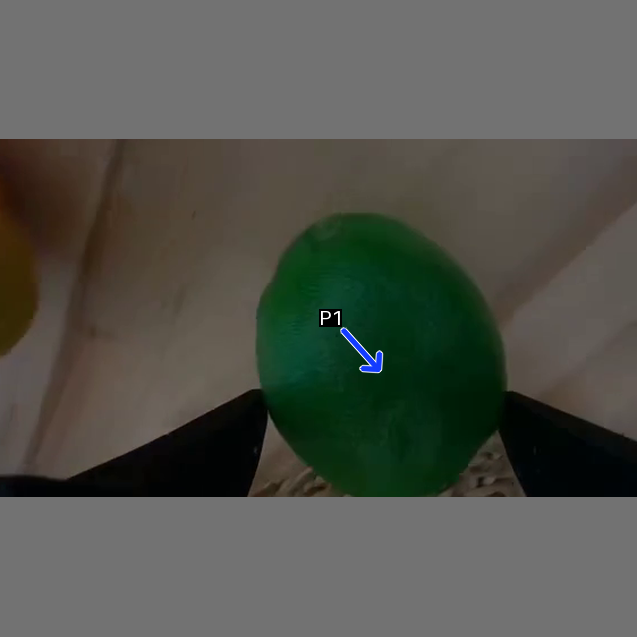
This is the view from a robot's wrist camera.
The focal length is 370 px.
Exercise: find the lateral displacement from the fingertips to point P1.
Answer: left 4 mm
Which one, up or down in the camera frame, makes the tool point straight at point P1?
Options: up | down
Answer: up
